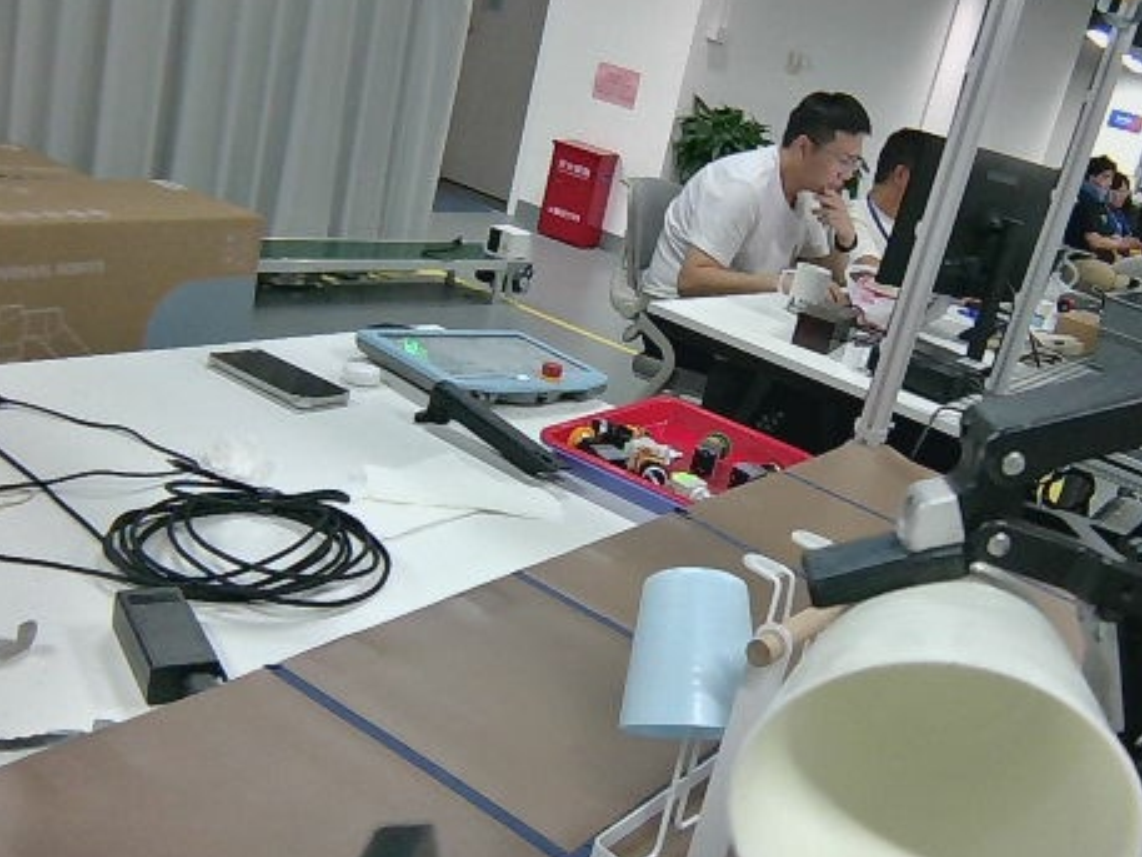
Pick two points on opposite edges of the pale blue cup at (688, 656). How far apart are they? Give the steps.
Actual span ≈ 9.6 cm
Opposite edges: (673, 739), (705, 567)
Span in the image = √((705 - 673)² + (739 - 567)²) = 175 px
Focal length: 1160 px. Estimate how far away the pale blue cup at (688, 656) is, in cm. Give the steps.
Distance = focal length × actual span / span in the image = 1160 × 9.6 / 175 = 63.6 cm
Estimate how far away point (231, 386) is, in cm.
133.2
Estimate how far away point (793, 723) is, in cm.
26.7
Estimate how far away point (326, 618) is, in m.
0.929
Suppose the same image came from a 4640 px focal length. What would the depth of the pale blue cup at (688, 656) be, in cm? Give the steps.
Distance = focal length × actual span / span in the image = 4640 × 9.6 / 175 = 254.5 cm
